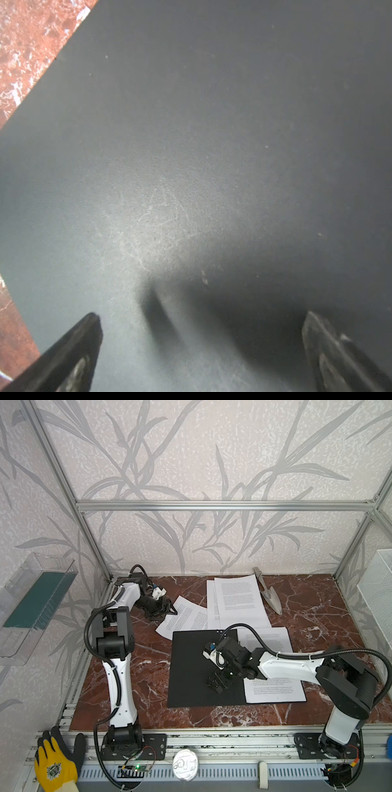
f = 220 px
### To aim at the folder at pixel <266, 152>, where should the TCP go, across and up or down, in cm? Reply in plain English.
3.3 cm right and 5.9 cm up.

